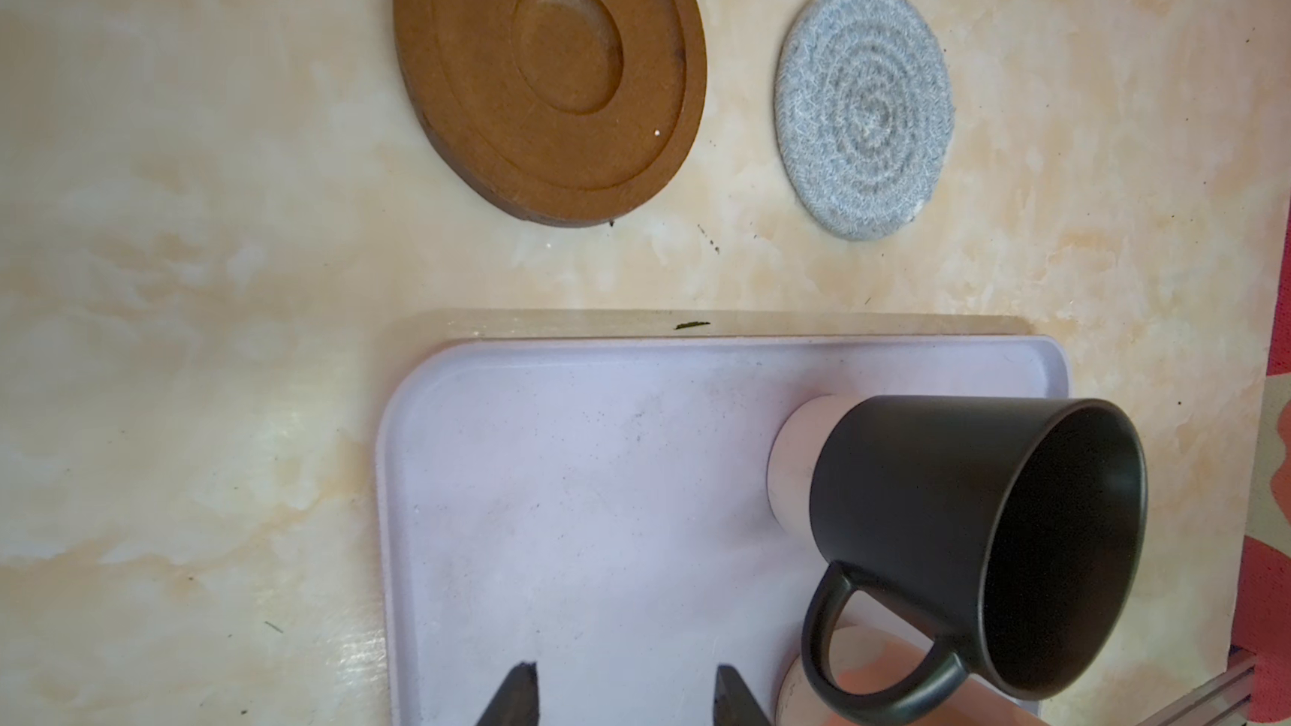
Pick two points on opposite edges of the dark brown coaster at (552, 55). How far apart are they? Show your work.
Actual size ≈ 10.5 cm
Edge pixels: (408, 93), (704, 93)
Apparent size = 704 - 408 = 296 px
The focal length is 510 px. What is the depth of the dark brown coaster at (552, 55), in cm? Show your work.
Distance from the camera = focal length × actual size / apparent size = 510 × 10.5 / 296 = 18.1 cm
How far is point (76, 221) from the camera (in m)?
0.135
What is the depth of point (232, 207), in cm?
14.8
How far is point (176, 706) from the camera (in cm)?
15.5
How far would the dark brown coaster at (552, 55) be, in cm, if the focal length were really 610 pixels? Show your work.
Distance from the camera = focal length × actual size / apparent size = 610 × 10.5 / 296 = 21.6 cm
